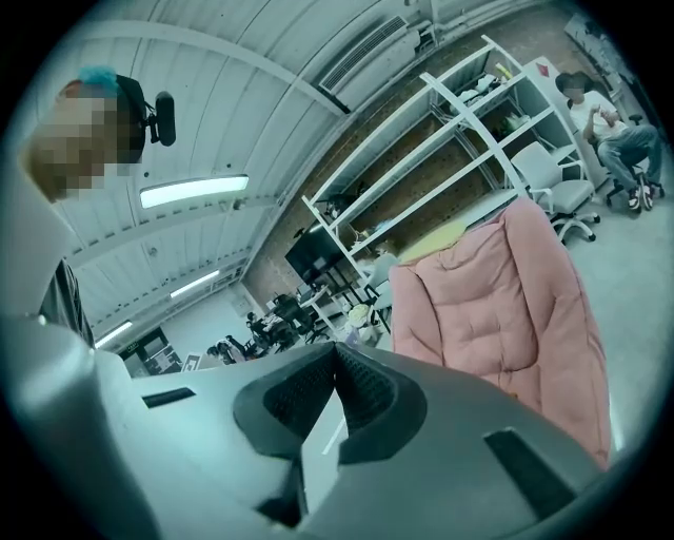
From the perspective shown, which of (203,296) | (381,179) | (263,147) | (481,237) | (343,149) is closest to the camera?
(481,237)

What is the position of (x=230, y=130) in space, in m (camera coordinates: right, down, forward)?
(-1.173, -1.474, 1.262)

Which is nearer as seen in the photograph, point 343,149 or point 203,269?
point 343,149

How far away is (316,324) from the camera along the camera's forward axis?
318.2 centimetres

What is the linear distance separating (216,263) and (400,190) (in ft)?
13.574

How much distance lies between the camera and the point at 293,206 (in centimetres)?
299.4

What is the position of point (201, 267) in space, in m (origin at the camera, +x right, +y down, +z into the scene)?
(-3.110, 0.099, 3.063)

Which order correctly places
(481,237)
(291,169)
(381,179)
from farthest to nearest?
(291,169)
(381,179)
(481,237)

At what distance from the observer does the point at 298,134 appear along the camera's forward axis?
2.006 metres

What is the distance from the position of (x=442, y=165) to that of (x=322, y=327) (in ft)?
11.054

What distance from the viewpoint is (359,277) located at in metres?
2.876

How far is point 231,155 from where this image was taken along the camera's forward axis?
1.573 m

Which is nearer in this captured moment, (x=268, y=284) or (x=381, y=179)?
(x=381, y=179)

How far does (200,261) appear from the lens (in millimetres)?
2871

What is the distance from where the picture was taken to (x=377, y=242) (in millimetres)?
2243

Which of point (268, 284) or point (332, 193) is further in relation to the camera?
point (268, 284)

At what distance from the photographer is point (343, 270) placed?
9.747ft

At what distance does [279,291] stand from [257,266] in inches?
38.85

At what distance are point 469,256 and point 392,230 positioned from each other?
1933mm

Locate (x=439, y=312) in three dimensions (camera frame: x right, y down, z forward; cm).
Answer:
(43.1, 20.6, 57.9)

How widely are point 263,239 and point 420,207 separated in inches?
132.51

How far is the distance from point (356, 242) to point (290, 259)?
4.760ft

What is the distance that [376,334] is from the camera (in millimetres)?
1790
